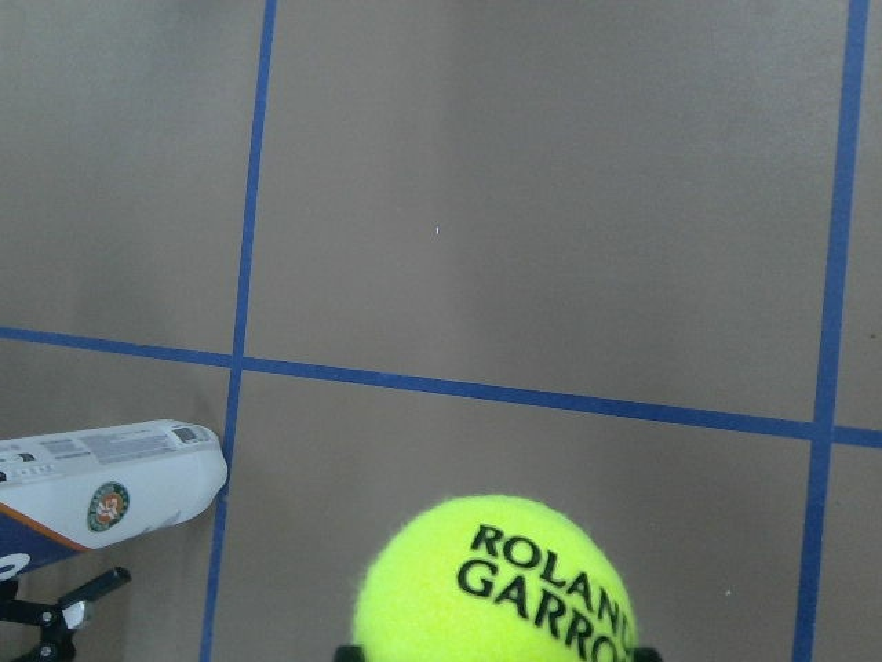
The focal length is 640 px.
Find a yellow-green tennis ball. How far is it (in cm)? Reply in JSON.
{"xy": [491, 578], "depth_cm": 13.5}
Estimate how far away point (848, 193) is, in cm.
36.3
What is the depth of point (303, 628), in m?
0.458
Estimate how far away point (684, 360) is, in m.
0.386
